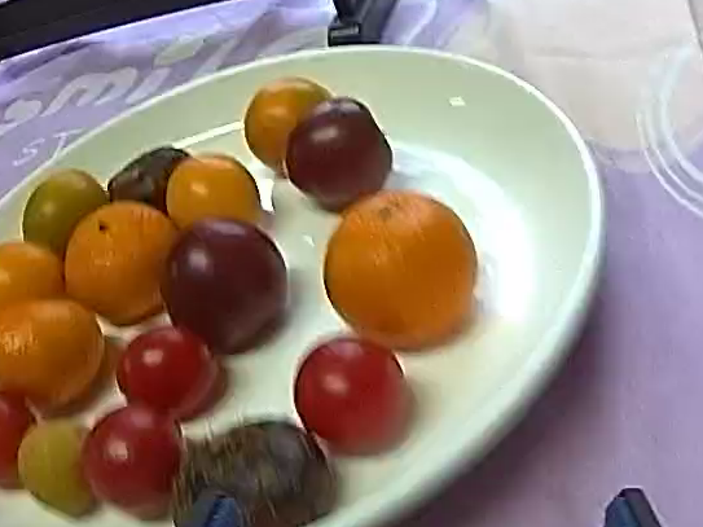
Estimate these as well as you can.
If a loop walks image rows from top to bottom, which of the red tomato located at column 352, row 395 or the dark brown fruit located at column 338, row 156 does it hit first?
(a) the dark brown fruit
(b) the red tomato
a
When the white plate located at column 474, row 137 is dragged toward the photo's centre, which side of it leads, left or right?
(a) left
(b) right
a
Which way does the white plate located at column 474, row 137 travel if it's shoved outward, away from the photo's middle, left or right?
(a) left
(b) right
b
